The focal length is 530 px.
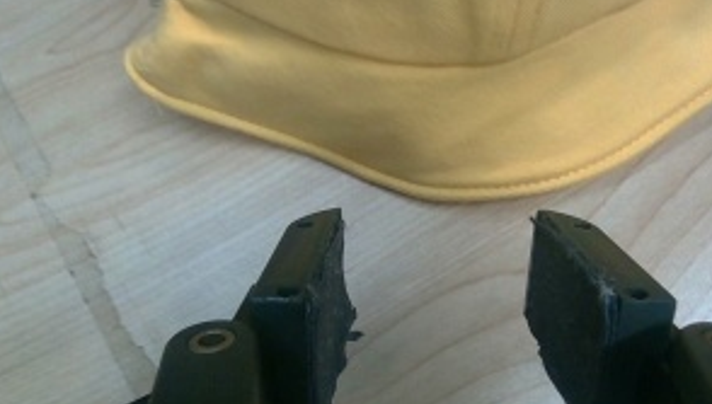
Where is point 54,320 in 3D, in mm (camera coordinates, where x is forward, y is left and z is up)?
(163, 91, -36)

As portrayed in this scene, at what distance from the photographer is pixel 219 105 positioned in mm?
162

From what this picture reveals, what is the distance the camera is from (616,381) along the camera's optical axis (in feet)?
0.239

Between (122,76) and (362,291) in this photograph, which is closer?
(362,291)

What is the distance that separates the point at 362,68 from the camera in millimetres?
136

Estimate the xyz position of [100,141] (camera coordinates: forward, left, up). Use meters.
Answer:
(0.182, 0.085, 0.020)

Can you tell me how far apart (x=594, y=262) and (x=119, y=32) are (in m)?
0.182

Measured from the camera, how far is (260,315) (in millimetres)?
77

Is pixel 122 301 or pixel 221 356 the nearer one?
pixel 221 356

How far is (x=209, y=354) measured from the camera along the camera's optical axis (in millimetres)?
69

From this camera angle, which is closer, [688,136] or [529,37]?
[529,37]

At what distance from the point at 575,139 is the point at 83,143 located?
15.7 cm

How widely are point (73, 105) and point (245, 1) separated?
0.296ft

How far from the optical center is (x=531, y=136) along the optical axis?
14.6cm

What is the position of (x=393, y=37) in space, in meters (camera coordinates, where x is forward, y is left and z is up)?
(0.127, -0.009, 0.039)

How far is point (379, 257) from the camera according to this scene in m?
0.158

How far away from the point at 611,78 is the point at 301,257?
10.8 cm

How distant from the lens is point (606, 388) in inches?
2.88

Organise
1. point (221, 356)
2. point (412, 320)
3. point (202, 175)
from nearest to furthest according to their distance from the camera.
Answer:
point (221, 356) → point (412, 320) → point (202, 175)

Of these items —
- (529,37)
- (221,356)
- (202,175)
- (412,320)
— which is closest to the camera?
(221,356)

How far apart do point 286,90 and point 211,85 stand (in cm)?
2.4

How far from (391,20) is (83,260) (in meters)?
0.120

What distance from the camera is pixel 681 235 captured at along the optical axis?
150 millimetres
